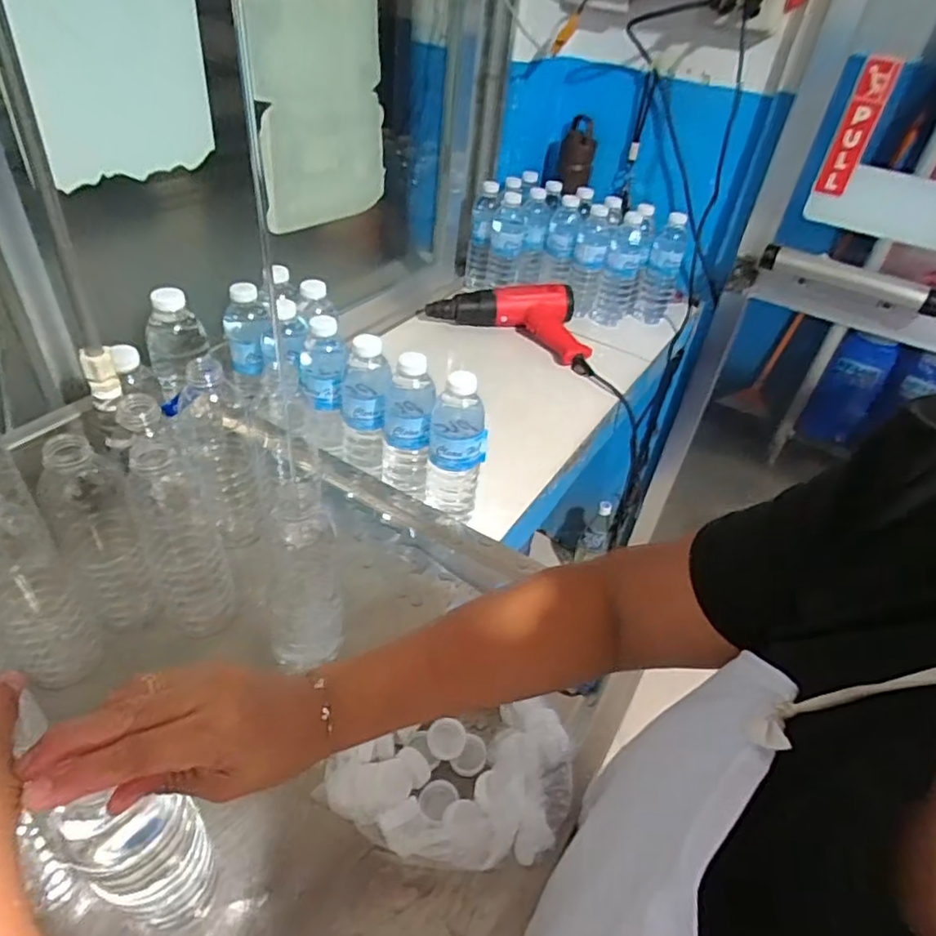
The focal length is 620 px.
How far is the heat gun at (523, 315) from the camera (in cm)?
112.8
